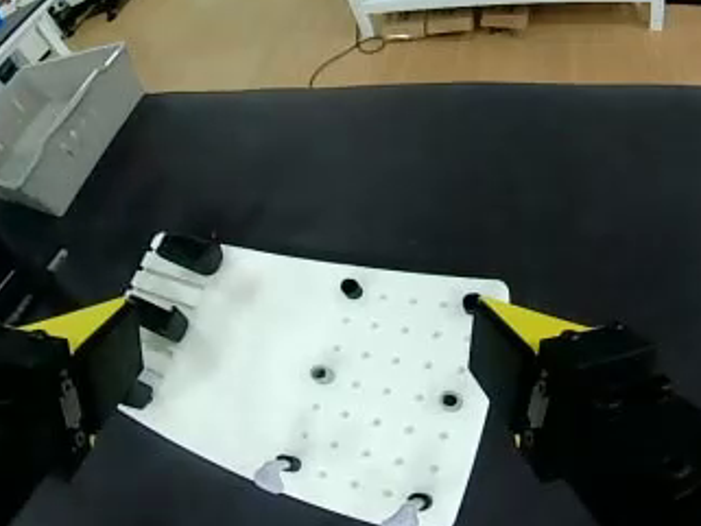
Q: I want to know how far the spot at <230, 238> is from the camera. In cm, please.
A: ~37.6 cm
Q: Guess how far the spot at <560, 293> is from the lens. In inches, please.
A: ~10.4 in
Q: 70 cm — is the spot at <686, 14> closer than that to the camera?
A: No
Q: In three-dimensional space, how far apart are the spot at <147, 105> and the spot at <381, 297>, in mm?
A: ~428 mm
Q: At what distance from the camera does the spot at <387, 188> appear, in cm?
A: ~34.7 cm
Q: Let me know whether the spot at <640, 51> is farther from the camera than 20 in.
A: Yes
